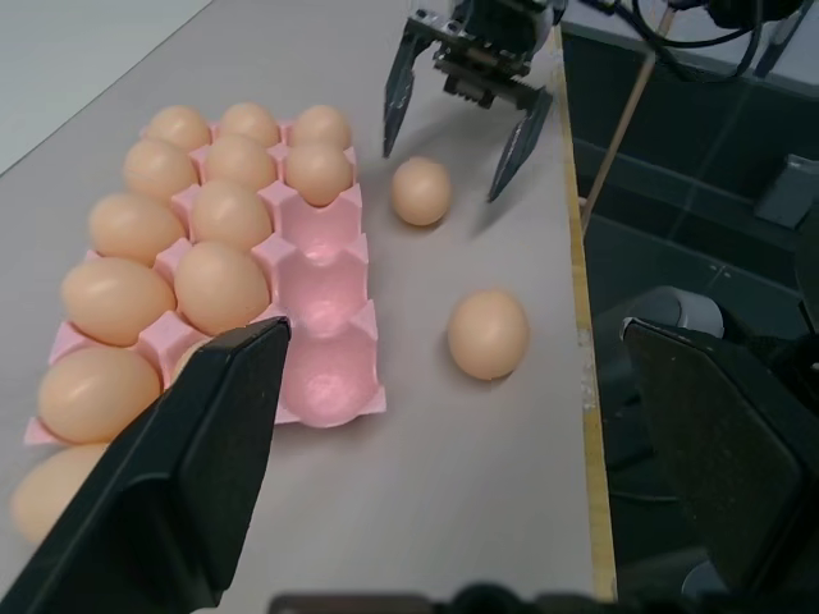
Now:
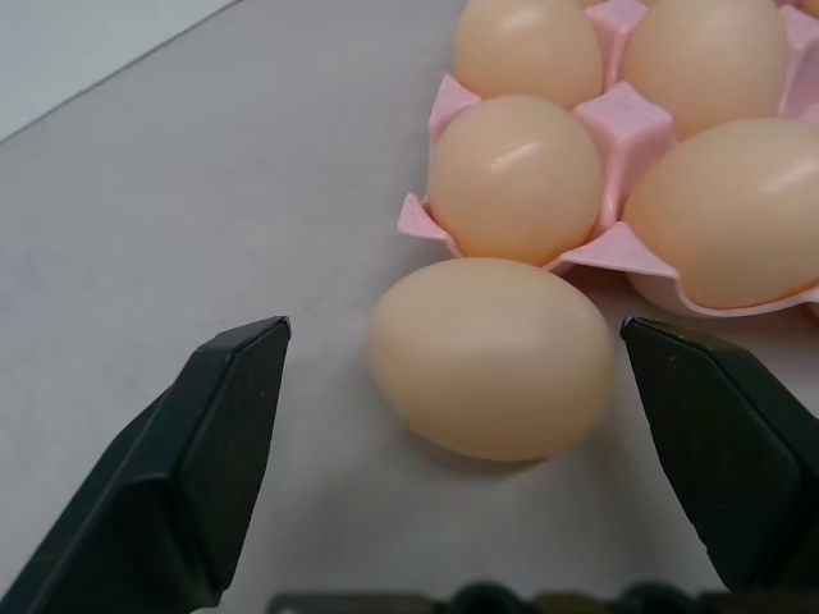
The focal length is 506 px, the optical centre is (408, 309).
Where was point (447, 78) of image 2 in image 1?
[63, 325]
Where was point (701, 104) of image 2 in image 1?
[206, 319]
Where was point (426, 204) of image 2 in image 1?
[46, 421]
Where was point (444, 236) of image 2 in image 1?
[56, 439]
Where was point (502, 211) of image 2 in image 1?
[76, 424]
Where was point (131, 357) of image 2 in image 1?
out of view
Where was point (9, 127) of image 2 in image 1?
out of view
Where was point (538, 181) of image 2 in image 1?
[90, 405]
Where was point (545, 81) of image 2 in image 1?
[118, 322]
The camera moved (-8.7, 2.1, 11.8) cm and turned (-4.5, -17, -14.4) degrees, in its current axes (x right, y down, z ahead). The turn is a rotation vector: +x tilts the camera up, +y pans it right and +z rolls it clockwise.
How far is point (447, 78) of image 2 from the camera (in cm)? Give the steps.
Match in image 1: (63, 325)
Lens distortion: small
With the camera's turn undone = (63, 325) rotated by (4.5, 17, 14.4) degrees = (258, 228)
Shift in x = 258 - 447 = -189 px
Pixels from centre = 258 - 408 = -150 px
Depth = (focal length * move right - pixels from centre * move ahead) / shift = (506 * (-8.7) - (-150) * 11.8) / (-189) = (-4402.2 - (-1770)) / (-189) = -2632.2 / (-189) = 13.9 cm
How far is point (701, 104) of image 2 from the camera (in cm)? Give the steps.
Match in image 1: (206, 319)
Lens distortion: small
With the camera's turn undone = (206, 319) rotated by (4.5, 17, 14.4) degrees = (372, 251)
Shift in x = 372 - 701 = -329 px
Pixels from centre = 372 - 408 = -36 px
Depth = (focal length * move right - pixels from centre * move ahead) / shift = (506 * (-8.7) - (-36) * 11.8) / (-329) = (-4402.2 - (-424.8)) / (-329) = -3977.4 / (-329) = 12.1 cm
